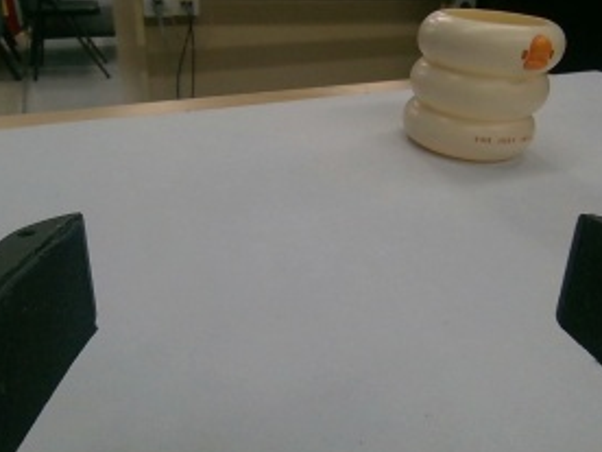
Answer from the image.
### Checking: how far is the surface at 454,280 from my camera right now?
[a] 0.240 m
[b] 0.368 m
[a]

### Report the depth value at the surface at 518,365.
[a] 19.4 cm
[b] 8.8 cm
[a]

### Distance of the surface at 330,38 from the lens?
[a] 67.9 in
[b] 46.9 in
[a]

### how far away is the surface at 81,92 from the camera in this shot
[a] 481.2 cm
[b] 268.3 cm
[b]

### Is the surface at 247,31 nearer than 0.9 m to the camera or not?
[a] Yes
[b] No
[b]

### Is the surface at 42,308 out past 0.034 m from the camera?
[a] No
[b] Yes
[b]

